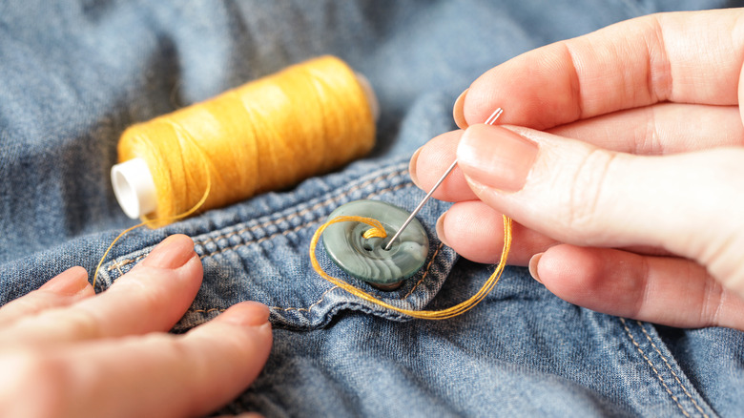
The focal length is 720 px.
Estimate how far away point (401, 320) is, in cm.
13.6
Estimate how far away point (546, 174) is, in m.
0.124
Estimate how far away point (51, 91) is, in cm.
17.2
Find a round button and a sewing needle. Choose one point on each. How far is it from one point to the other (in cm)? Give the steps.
Round button: at (372, 248), depth ≈ 14.4 cm
Sewing needle: at (436, 184), depth ≈ 14.3 cm
Gap in the image plane ≈ 1.8 cm
Depth gap = 14.4 − 14.3 = 0.1 cm
Distance = √(gap in the image plane² + depth gap²) = √(1.8² + 0.1²) = 1.8 cm
